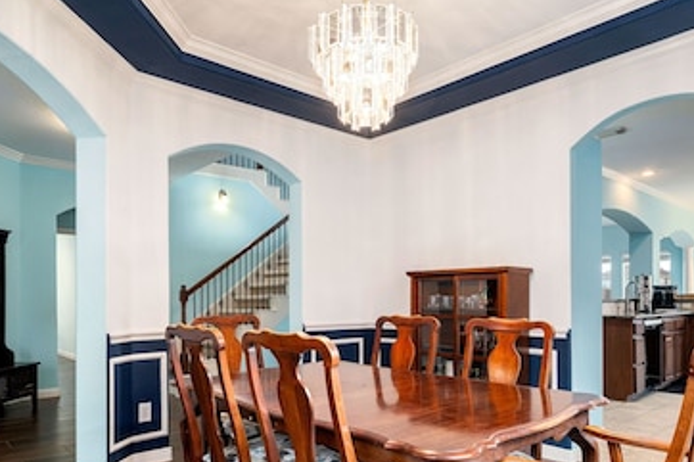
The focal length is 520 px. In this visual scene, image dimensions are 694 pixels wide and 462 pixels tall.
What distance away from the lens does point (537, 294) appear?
3.72 m

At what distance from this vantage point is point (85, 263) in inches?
126

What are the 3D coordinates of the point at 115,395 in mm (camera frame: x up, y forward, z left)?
(-1059, 3154, 1470)

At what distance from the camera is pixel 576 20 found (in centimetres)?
325

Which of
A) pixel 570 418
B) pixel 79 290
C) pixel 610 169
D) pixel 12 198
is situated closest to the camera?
pixel 570 418

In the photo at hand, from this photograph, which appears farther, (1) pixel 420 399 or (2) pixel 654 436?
(2) pixel 654 436

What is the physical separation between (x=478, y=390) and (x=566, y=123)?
2303 mm

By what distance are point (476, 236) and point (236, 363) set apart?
7.17ft

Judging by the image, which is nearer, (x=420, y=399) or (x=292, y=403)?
(x=292, y=403)

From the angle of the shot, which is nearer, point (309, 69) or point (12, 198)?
point (309, 69)

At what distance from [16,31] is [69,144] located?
2829 mm

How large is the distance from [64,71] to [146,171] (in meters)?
0.84

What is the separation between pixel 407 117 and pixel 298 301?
182cm

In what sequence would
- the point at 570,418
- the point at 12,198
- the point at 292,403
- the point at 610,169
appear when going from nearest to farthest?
the point at 292,403
the point at 570,418
the point at 12,198
the point at 610,169

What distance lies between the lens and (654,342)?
5.54 metres

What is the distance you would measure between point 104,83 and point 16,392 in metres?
3.15

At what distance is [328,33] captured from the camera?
234 cm

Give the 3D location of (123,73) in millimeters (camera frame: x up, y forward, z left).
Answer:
(996, 3519, 1460)

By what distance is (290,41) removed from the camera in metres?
3.57

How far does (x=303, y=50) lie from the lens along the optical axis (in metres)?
3.72

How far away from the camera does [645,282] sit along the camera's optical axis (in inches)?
238

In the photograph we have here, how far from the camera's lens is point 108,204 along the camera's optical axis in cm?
323

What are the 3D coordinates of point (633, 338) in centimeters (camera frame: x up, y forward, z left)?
(-109, 503, -283)
